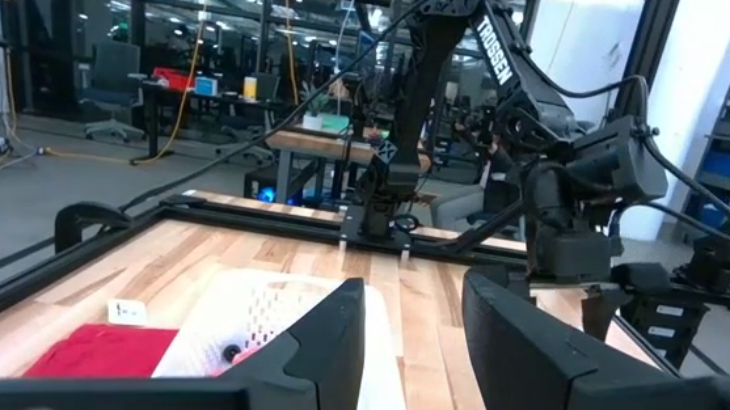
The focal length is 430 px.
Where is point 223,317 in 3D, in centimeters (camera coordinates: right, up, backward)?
(-13.2, -10.5, -39.4)

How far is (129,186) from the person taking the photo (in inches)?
146.31

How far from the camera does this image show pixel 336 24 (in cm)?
476.9

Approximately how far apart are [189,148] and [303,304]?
16.717 feet

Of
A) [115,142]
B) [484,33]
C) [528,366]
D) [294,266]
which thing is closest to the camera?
[528,366]

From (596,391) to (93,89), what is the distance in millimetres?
5641

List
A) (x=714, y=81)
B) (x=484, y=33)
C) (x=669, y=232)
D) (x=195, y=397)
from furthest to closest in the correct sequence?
1. (x=669, y=232)
2. (x=714, y=81)
3. (x=484, y=33)
4. (x=195, y=397)

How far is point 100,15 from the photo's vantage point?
4.686 metres

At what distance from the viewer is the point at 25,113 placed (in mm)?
4859

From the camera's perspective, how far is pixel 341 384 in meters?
0.071

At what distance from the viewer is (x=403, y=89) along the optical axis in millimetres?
671

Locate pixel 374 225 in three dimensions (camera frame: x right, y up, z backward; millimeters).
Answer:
(17, -39, -771)

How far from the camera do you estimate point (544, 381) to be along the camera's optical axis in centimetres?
6.3

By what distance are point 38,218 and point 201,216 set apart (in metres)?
2.767

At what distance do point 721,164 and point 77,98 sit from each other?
24.141 feet

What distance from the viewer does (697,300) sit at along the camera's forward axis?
31.06 inches

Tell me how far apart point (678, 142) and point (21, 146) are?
6474mm

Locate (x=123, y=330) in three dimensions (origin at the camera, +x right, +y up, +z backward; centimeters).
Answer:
(-24.5, -12.8, -42.7)

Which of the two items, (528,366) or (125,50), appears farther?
(125,50)

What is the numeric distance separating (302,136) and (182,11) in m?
3.463

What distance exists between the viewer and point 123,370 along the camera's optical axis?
1.223 ft

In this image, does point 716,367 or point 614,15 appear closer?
point 716,367

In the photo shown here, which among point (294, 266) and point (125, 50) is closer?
point (294, 266)
